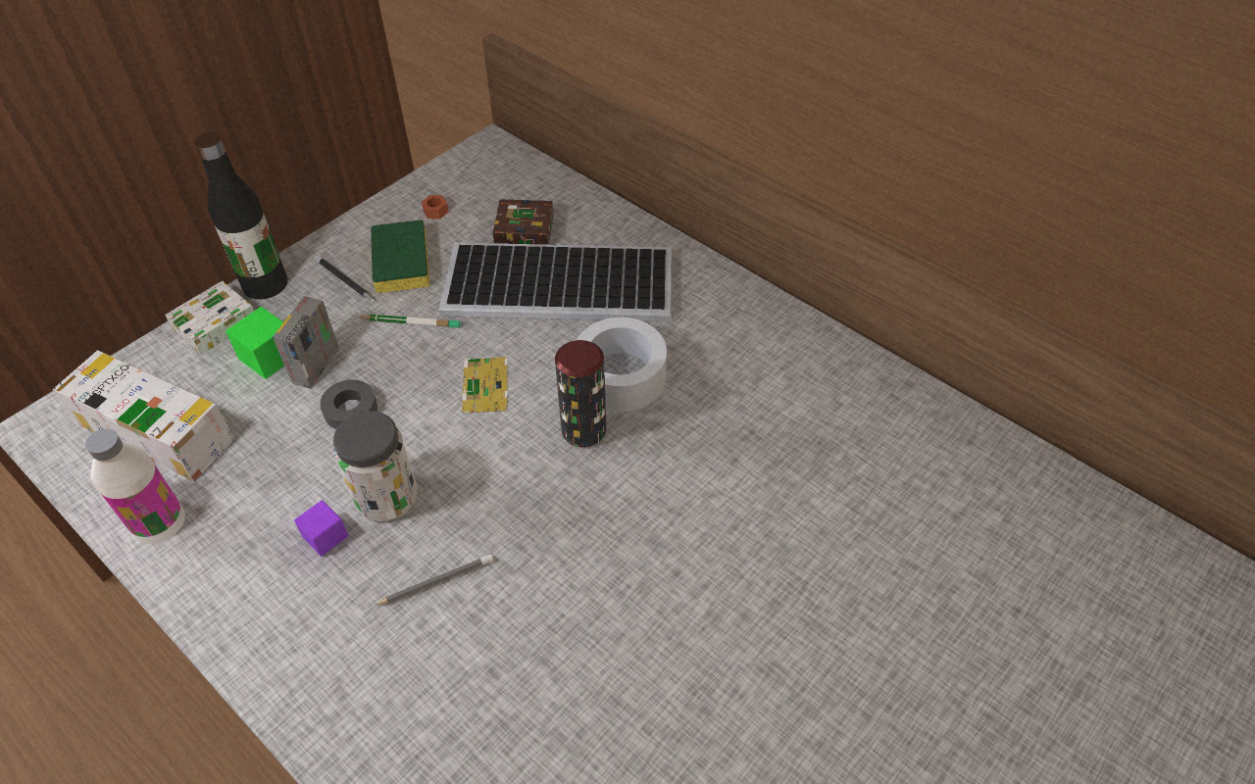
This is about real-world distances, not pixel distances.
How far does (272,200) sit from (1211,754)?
4.903 feet

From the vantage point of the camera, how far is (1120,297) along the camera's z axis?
7.360ft

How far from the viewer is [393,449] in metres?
1.00

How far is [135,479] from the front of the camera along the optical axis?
0.98 m

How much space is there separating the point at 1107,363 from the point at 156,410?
103.7 centimetres

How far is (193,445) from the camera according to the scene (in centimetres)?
108.5

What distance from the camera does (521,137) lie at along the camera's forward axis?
153.2 cm

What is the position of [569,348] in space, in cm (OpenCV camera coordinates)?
(-6.3, -4.7, 105.6)

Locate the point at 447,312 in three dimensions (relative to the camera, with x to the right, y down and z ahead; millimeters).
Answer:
(-233, -103, 1265)

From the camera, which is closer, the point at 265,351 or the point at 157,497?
the point at 157,497

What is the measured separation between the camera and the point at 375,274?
1284mm

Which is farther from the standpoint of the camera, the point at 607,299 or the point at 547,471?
the point at 607,299

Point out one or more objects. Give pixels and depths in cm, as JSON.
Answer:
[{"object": "pencil", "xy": [412, 320], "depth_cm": 125.7}]

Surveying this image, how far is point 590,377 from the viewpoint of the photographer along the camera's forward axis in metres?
1.04

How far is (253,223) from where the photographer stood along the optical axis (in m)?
1.21

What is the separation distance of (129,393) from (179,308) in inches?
7.03

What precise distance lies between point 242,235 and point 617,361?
0.49 m

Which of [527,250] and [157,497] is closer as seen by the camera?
[157,497]
